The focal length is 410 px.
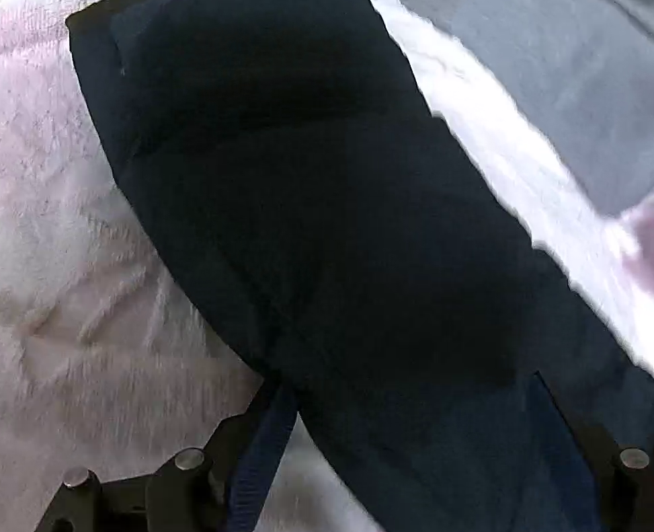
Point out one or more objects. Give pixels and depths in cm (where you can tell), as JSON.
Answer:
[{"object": "grey garment", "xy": [599, 64], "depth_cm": 21.7}, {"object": "outstretched sleeve", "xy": [289, 159], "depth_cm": 11.6}, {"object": "pale pink blanket", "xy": [7, 226]}]

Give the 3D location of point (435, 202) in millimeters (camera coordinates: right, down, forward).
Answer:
(34, -20, 126)

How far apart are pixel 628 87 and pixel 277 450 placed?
320 millimetres

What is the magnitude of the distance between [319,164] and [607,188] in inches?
10.39

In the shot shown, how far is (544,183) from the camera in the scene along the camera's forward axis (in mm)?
213

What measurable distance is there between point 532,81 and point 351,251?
0.196m

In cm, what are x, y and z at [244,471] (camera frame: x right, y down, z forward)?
(-1.8, 4.1, 7.7)

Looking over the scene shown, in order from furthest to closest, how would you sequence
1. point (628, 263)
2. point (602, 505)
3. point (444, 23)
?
point (628, 263), point (444, 23), point (602, 505)

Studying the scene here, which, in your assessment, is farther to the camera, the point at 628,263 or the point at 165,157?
the point at 628,263

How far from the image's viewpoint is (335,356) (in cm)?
11.0

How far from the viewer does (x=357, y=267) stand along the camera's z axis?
0.379 feet

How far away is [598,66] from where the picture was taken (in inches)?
8.54

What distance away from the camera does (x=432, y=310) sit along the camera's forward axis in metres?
0.118

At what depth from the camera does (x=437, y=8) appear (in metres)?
0.196

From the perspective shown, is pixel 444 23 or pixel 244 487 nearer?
pixel 244 487

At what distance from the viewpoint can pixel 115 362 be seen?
9.7 centimetres

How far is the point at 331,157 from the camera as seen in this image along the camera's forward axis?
0.391 feet

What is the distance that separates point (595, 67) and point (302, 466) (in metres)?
0.293
